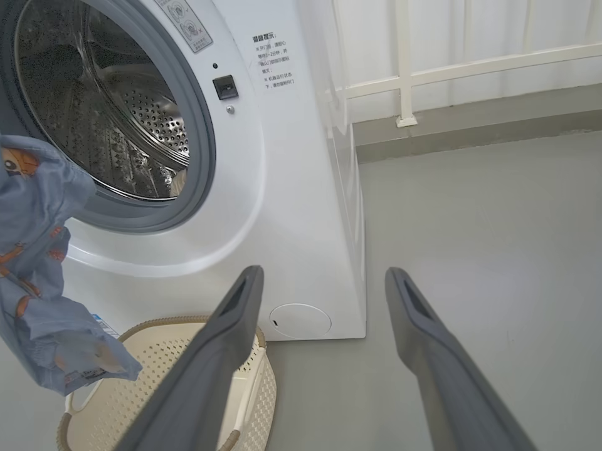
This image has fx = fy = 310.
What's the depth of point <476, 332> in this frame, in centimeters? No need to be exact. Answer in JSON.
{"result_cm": 50}
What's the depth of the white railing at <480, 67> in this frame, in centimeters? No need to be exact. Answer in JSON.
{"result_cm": 92}
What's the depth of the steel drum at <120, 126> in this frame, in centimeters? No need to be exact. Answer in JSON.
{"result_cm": 67}
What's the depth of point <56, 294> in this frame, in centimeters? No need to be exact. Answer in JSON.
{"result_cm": 26}
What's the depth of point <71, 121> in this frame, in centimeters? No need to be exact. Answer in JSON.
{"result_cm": 58}
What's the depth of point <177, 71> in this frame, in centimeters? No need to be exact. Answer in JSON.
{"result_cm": 31}
